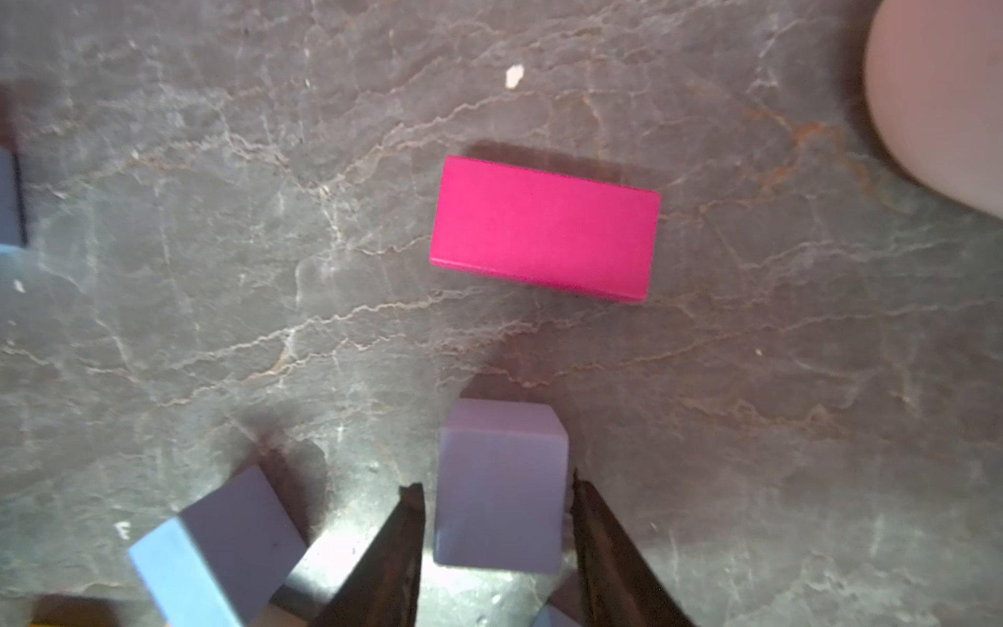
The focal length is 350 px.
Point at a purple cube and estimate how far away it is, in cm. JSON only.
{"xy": [503, 442], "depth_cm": 8.4}
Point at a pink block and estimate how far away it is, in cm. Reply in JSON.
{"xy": [559, 231], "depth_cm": 9.7}
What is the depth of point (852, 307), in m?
0.110
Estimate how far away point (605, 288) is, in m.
0.097
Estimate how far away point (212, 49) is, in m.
0.113
